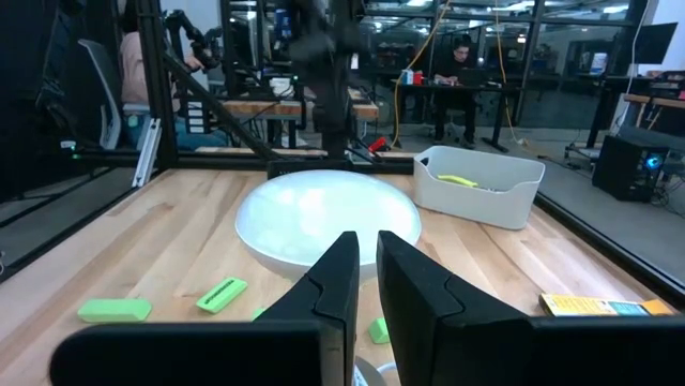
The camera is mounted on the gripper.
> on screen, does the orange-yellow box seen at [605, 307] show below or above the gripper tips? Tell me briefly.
The orange-yellow box seen at [605, 307] appears below the gripper tips in the picture.
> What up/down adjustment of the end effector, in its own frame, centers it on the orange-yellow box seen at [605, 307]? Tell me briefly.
Move the gripper 17.9 centimetres down.
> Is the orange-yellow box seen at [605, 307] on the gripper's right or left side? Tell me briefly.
My answer: right.
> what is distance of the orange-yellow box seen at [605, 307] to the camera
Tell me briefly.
Roughly 35.3 centimetres.
